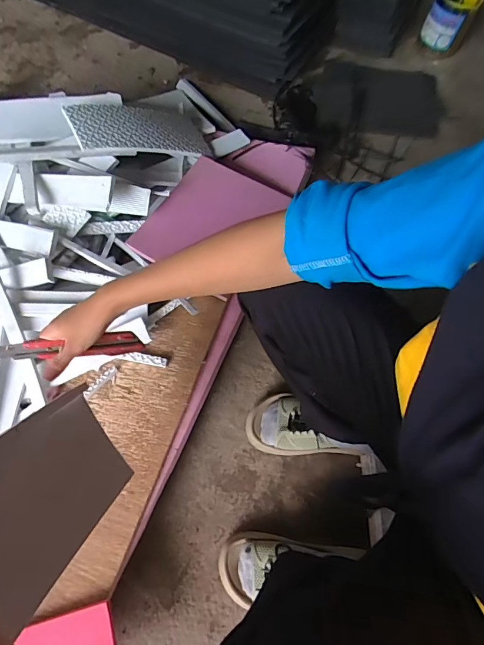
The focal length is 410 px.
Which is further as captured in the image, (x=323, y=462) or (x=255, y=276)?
(x=323, y=462)

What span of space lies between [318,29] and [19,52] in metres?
0.80

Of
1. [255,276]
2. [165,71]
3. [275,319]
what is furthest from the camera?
[165,71]

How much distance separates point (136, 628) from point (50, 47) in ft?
4.54

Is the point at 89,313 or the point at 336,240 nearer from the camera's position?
the point at 336,240

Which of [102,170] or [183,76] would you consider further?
[183,76]

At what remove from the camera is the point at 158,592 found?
2.028 ft

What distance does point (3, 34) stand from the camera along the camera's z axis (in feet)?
3.69

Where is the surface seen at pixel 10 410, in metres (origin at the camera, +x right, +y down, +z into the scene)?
(-0.373, 0.142, 0.636)

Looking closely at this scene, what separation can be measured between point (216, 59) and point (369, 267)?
1022 millimetres

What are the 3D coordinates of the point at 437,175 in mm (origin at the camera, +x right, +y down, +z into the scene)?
(122, -92, 261)

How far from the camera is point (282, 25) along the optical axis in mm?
969

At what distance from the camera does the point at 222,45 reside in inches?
40.83

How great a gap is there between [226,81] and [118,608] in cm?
118.2

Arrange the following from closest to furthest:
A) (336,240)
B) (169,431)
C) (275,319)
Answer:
(336,240) < (275,319) < (169,431)

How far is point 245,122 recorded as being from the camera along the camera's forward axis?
3.272 feet

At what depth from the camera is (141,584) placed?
619 mm

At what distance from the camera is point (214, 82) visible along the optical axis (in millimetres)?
1100

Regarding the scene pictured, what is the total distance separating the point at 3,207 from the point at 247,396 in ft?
1.89

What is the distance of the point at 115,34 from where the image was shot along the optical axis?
1.14 m

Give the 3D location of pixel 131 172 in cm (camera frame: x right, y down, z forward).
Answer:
(-22.6, -30.3, 81.8)

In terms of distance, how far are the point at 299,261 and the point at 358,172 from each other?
27.82 inches

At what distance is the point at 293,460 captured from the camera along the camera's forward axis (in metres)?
0.71
